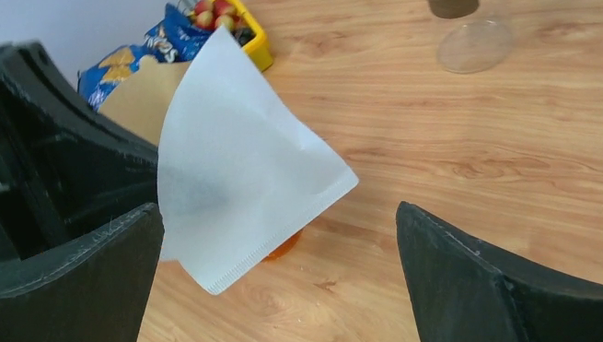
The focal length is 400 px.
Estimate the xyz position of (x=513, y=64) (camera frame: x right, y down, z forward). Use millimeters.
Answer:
(235, -119, 448)

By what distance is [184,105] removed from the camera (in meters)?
0.190

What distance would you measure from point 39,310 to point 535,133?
0.431m

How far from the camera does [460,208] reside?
0.389 meters

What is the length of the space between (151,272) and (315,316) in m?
0.292

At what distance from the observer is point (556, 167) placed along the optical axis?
37.0cm

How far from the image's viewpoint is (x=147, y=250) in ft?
0.425

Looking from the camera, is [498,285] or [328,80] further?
[328,80]

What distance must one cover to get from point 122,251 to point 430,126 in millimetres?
402

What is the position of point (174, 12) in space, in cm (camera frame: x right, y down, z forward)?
(-23.6, -29.4, 71.3)

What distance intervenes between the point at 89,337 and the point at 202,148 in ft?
0.388

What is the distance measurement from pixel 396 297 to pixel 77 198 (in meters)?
0.289

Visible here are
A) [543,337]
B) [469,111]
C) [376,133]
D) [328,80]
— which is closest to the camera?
[543,337]

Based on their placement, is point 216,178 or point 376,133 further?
point 376,133

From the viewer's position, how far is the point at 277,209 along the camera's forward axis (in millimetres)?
222

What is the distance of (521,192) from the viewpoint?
1.220 ft

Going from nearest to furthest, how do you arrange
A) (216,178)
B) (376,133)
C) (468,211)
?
(216,178)
(468,211)
(376,133)

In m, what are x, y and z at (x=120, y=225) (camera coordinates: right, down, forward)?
(-0.053, 0.016, 0.113)

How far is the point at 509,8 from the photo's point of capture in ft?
1.612

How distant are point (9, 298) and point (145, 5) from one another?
3.082 feet

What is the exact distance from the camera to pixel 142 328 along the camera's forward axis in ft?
1.596

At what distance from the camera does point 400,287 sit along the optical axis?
1.230ft

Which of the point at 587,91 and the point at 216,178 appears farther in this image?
the point at 587,91
